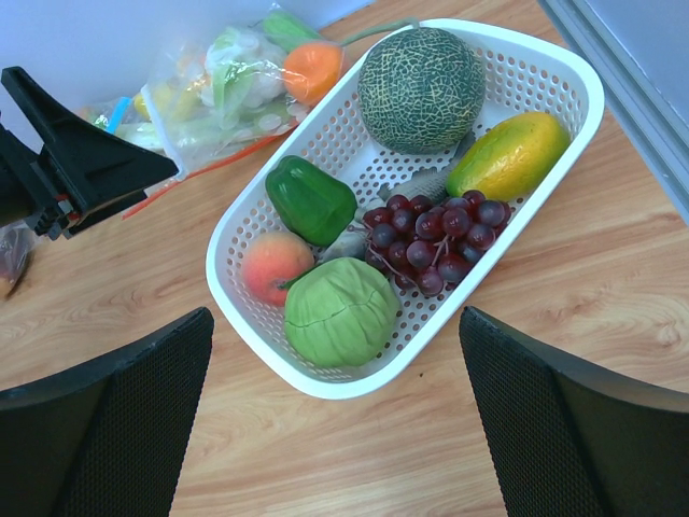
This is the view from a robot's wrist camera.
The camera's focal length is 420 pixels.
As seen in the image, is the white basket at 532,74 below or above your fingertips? Above
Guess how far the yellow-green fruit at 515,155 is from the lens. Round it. 35 cm
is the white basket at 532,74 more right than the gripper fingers Yep
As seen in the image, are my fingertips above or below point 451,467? Above
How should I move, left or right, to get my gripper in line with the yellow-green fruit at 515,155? Right
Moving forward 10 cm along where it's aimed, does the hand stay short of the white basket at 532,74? Yep
